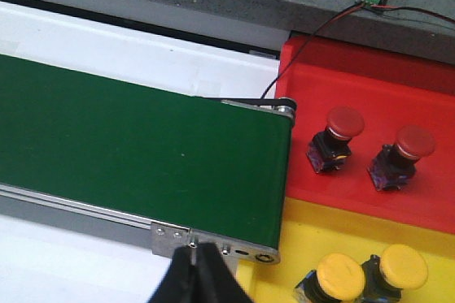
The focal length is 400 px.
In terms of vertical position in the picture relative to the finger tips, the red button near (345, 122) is further up.
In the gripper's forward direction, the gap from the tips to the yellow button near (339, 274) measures 17.3 centimeters.
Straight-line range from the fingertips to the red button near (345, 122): 33.7 centimeters.
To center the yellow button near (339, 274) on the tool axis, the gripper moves 11.3 centimeters to the right and 12.1 centimeters down.
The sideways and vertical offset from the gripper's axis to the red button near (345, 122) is 15.0 centimeters to the right and 2.9 centimeters down.
